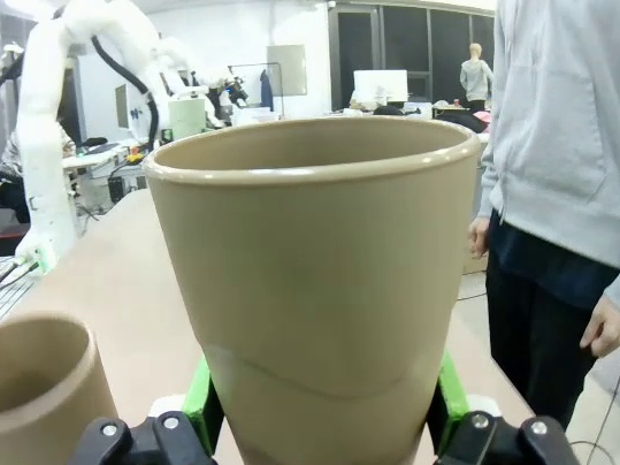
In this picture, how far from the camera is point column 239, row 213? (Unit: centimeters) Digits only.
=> 6.2
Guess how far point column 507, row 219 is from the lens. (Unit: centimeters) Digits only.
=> 67.6
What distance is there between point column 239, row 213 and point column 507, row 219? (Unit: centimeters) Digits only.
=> 71.2
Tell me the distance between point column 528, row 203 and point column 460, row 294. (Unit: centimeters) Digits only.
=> 176.7
